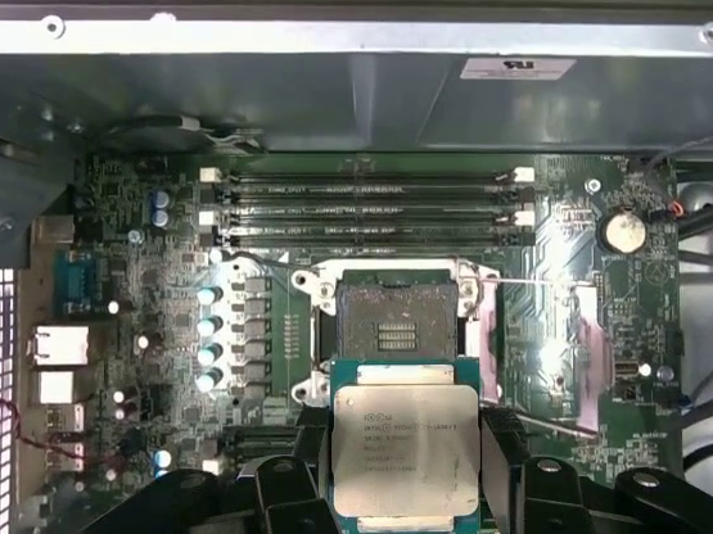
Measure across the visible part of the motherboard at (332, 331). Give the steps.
Physical size ≈ 30.0 cm
Opposite edges: (42, 334), (678, 329)
Size in pixels = sqrt((678 - 42)^2 + (334 - 329)^2) = 636 px
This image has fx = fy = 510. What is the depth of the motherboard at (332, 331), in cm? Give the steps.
Depth = focal length * physical size / size in pixels = 510 * 30.0 / 636 = 24.1 cm
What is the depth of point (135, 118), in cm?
19.8
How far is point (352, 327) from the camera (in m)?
0.248
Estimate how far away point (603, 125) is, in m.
0.208
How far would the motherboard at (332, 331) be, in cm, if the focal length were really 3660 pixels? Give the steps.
Depth = focal length * physical size / size in pixels = 3660 * 30.0 / 636 = 172.6 cm
